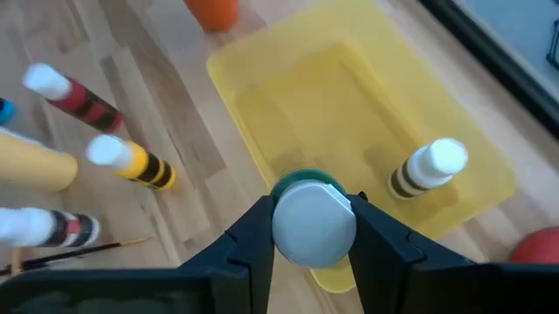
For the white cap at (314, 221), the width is 2.6 cm.
